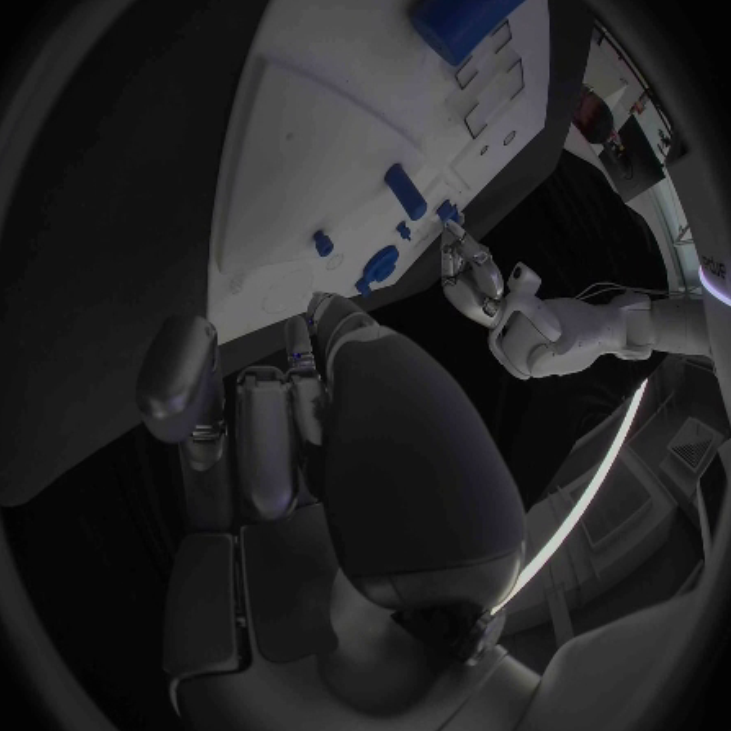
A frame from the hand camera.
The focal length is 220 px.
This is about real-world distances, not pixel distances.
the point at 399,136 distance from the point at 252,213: 10.7 centimetres
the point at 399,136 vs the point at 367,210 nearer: the point at 399,136
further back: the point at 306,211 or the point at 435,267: the point at 435,267
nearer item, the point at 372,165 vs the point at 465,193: the point at 372,165
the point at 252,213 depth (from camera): 10.3 centimetres
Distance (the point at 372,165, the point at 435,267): 55.8 centimetres
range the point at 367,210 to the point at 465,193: 20.7 centimetres
